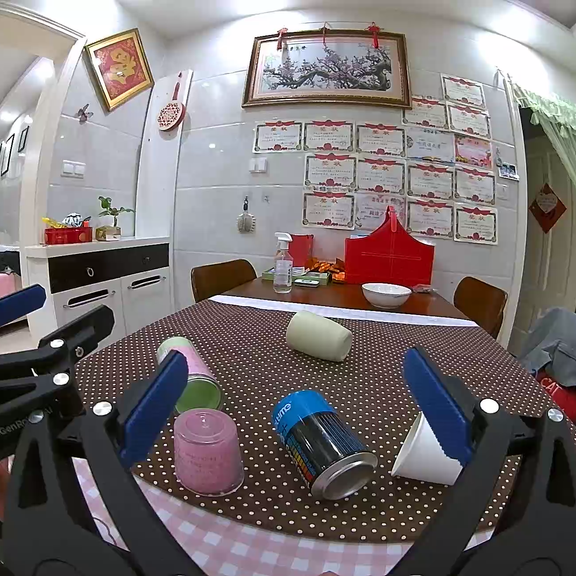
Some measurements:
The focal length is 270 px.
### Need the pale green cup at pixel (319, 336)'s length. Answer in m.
0.121 meters.

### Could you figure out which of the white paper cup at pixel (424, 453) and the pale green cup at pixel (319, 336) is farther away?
The pale green cup.

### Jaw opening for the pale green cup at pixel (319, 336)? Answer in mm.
76 millimeters.

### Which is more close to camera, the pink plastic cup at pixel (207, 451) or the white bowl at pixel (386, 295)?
The pink plastic cup.

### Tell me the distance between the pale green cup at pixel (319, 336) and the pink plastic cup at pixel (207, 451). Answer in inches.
12.4 inches.

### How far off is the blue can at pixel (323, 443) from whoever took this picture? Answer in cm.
19.9 centimeters.

